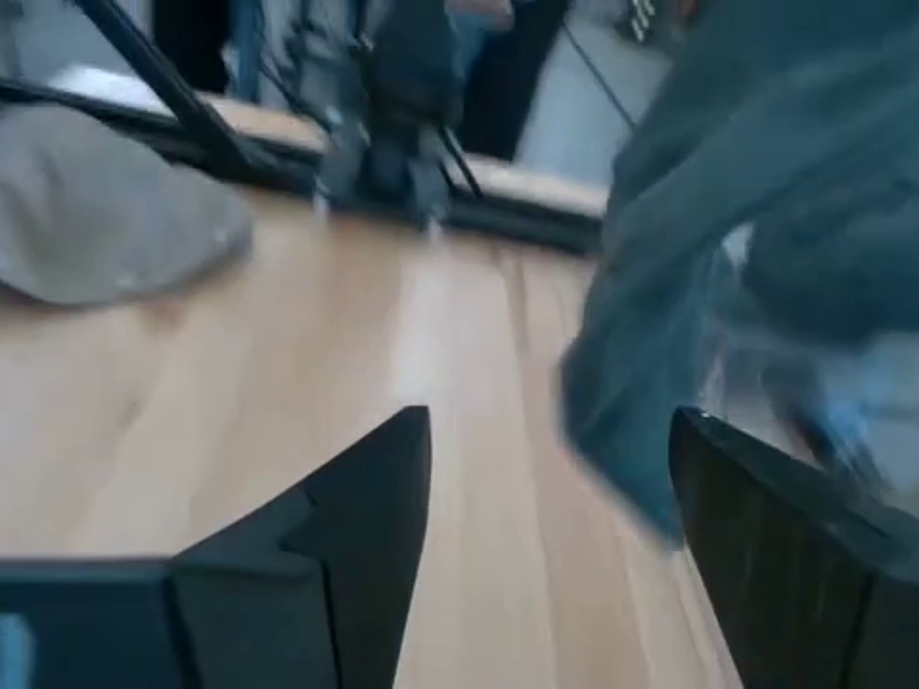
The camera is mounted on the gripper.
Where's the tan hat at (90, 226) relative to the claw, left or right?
Left, as far as I can tell.
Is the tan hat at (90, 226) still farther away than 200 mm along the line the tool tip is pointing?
yes
